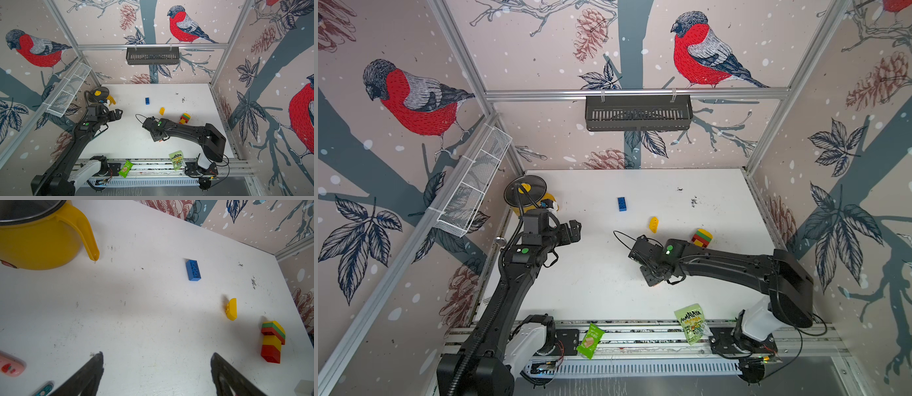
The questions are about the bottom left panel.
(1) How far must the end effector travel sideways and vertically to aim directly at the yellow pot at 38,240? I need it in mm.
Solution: 181 mm left and 83 mm up to line up with the yellow pot at 38,240.
